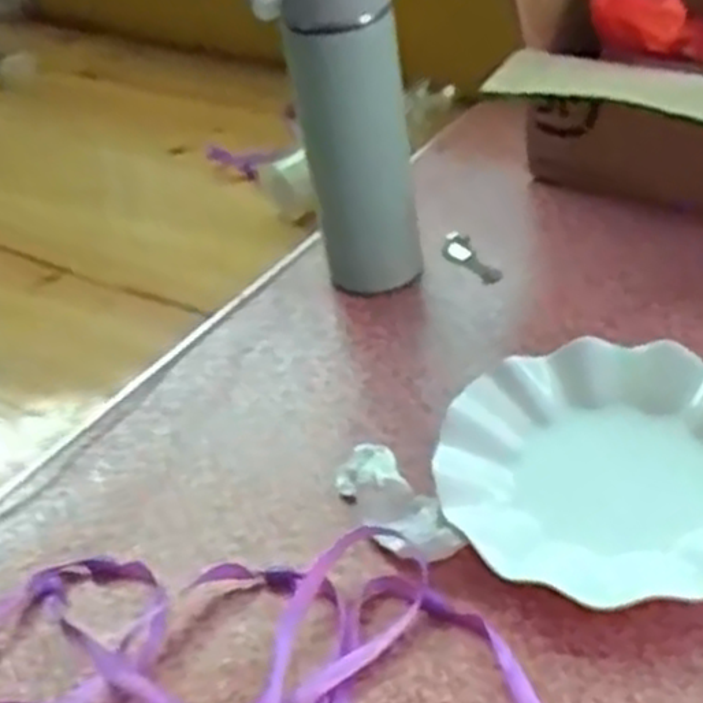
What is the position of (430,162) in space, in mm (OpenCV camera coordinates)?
(63, -148, 797)

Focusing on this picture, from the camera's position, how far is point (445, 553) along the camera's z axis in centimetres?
49.5

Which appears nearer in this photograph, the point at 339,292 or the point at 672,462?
the point at 672,462

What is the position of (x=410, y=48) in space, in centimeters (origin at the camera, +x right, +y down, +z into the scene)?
(6.7, -33.5, 113.0)

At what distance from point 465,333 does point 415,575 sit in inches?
7.68

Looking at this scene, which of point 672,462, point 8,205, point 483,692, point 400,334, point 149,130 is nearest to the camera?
point 483,692

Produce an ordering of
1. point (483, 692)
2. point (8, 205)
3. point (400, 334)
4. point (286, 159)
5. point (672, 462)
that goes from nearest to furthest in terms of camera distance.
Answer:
point (483, 692) → point (672, 462) → point (400, 334) → point (286, 159) → point (8, 205)

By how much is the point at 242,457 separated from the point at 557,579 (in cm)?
20.9

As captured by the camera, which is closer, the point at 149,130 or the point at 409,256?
the point at 409,256

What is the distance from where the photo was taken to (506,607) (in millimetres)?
471

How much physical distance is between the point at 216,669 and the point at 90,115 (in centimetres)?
82.3

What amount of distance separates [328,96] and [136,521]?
10.79 inches

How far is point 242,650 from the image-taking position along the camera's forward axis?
1.575ft

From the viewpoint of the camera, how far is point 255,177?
34.39 inches

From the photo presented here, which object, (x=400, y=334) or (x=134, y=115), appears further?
(x=134, y=115)

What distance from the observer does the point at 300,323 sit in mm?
682

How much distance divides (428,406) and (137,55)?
83.5 centimetres

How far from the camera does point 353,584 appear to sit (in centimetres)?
49.6

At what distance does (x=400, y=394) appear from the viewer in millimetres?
601

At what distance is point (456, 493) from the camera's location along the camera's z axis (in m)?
0.504

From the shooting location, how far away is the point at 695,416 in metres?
0.537

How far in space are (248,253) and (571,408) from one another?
38.8cm

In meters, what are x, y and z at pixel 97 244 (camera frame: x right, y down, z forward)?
(-0.215, -0.091, 0.892)
